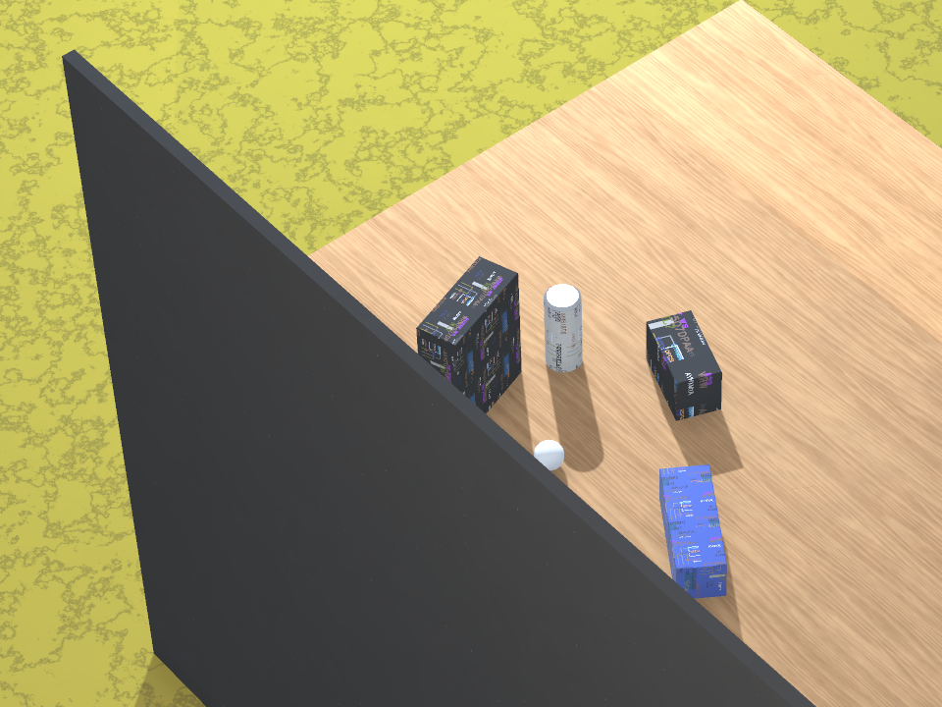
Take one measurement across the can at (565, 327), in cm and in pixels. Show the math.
Actual size ≈ 5.1 cm
Endpoints: (545, 328), (581, 327)
Size in the image = √((581 - 545)² + (328 - 327)²) = 36 px
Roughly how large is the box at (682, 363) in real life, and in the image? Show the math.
Actual size ≈ 14.7 cm
Endpoints: (661, 318), (706, 412)
Size in the image = √((706 - 661)² + (412 - 318)²) = 104 px
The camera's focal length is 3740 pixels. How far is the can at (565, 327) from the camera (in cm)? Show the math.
Depth = focal length · actual size / size in the image = 3740 · 5.1 / 36 = 529.8 cm
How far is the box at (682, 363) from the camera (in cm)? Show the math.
Depth = focal length · actual size / size in the image = 3740 · 14.7 / 104 = 528.6 cm
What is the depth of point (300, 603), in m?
5.207
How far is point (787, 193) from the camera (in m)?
5.541
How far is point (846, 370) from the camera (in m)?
5.295
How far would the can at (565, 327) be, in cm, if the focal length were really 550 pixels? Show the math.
Depth = focal length · actual size / size in the image = 550 · 5.1 / 36 = 77.9 cm
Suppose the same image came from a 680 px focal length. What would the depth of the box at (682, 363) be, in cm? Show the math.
Depth = focal length · actual size / size in the image = 680 · 14.7 / 104 = 96.1 cm
